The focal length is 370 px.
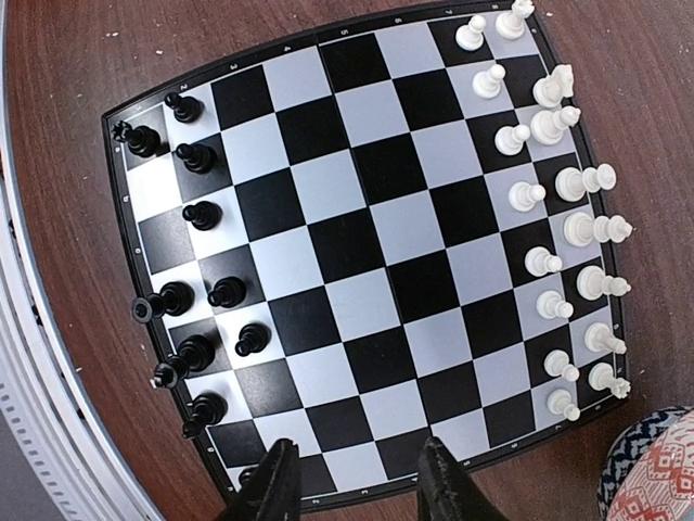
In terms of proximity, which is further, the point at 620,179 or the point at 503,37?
the point at 620,179

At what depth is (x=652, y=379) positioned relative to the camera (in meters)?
0.21

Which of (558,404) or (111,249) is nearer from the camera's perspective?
(558,404)

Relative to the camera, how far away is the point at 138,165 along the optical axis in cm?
18.4

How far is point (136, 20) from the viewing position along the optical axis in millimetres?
194

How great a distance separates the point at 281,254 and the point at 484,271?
0.11 meters

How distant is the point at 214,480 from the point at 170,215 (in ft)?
0.55

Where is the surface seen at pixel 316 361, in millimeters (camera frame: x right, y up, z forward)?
(-19, -55, 189)

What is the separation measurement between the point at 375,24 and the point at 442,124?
0.231ft

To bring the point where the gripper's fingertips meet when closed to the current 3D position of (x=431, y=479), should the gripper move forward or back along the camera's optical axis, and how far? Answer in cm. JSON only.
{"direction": "back", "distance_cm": 1.7}

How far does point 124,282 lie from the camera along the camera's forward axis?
0.671 feet

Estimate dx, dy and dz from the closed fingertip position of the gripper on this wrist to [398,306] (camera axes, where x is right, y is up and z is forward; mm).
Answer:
(22, 30, 95)

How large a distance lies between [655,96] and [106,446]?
495 mm

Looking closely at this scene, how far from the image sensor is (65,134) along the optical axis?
7.83 inches

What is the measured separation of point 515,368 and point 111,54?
0.34 metres

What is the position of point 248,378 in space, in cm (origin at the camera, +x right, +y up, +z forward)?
(-5.7, -6.6, 19.0)

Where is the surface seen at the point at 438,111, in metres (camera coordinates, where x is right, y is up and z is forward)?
(0.045, 0.078, 0.181)

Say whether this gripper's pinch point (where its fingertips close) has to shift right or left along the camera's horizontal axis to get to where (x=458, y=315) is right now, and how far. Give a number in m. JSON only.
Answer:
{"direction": "right", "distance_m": 0.054}

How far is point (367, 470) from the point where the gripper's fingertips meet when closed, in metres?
0.12

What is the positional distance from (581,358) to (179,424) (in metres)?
0.26

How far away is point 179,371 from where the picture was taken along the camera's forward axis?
0.16 m

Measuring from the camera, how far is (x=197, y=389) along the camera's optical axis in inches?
7.51

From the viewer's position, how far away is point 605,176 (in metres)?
0.14

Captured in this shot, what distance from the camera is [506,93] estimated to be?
0.18 metres
